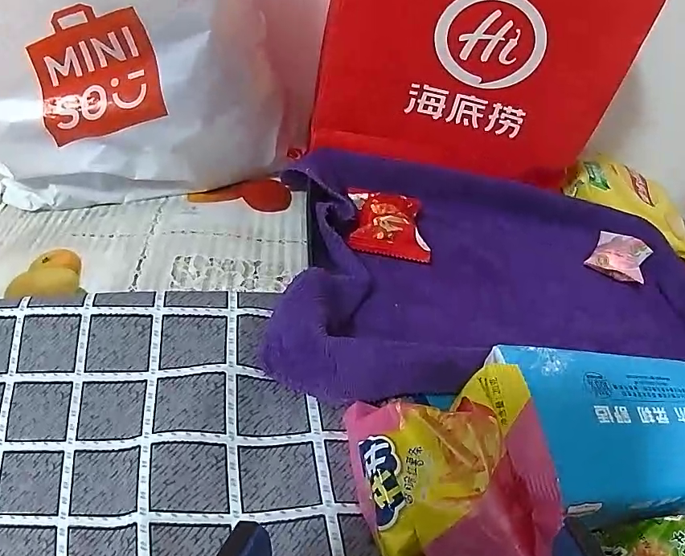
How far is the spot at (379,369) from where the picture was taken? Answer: 0.23 metres
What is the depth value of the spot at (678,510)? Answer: 0.19 metres
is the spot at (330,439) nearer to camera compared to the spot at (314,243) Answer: Yes
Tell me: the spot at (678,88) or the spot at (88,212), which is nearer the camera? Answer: The spot at (88,212)
